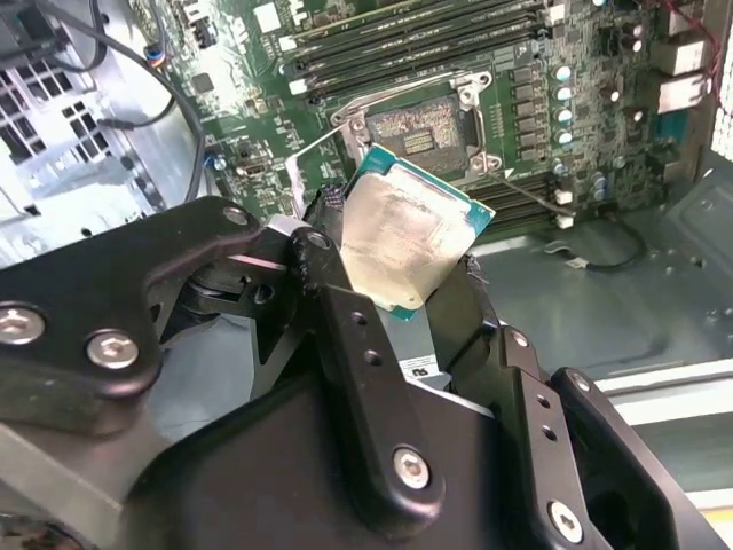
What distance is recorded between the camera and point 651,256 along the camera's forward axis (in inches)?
11.23

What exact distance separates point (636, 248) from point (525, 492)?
27.8cm

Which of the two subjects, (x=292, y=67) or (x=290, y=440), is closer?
(x=290, y=440)

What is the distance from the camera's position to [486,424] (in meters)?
0.088

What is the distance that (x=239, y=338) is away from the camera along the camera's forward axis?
339 mm

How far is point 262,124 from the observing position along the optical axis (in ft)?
0.972

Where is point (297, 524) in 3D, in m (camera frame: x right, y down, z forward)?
(-0.008, 0.031, 0.055)

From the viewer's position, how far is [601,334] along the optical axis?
252mm

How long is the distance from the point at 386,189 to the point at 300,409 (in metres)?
0.081

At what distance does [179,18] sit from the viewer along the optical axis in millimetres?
261

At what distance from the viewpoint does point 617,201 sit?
0.322 m

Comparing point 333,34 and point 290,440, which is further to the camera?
point 333,34

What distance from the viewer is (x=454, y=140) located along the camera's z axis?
0.295m

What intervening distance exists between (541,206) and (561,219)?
0.017 metres

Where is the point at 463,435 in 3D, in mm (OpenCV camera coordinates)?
(18, 30, 82)

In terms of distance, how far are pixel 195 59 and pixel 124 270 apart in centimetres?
24.6

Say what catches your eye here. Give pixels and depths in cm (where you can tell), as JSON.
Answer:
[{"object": "thin wire lever", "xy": [522, 188]}, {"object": "cpu", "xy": [407, 229], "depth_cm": 14.3}]

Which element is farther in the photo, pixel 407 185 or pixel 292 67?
pixel 292 67
